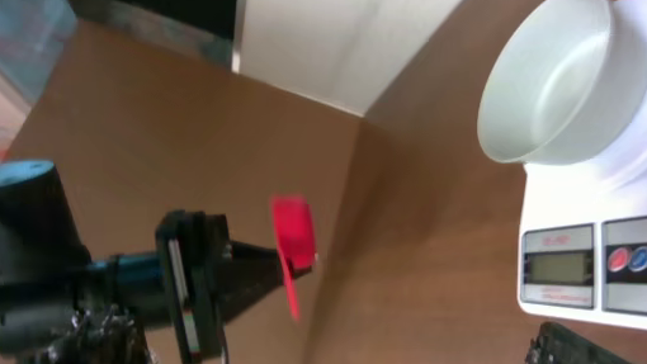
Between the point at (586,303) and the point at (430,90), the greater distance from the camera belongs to the point at (430,90).
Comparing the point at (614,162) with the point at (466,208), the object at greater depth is the point at (466,208).
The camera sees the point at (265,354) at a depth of 97 cm.
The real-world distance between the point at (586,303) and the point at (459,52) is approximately 47 cm.
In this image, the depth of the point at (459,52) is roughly 63 cm.
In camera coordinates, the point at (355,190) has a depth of 97 cm.
